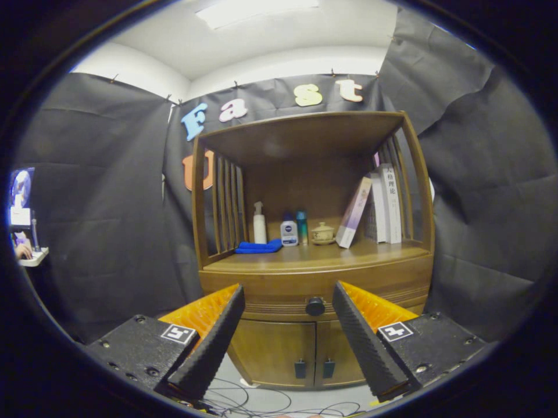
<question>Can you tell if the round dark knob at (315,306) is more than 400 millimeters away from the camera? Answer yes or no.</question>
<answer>no</answer>
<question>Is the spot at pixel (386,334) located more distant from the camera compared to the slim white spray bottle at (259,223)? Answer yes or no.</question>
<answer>no</answer>
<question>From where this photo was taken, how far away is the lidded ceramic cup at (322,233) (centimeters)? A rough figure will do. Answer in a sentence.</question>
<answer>The lidded ceramic cup at (322,233) lies at roughly 62 centimeters from the camera.</answer>
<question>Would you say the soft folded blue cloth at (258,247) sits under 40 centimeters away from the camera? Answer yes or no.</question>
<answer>no</answer>
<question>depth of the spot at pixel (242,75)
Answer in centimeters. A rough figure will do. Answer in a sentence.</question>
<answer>The camera sees the spot at pixel (242,75) at a depth of 146 centimeters.</answer>
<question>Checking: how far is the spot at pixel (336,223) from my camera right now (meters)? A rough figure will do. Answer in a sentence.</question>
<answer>The spot at pixel (336,223) lies at roughly 0.69 meters from the camera.</answer>
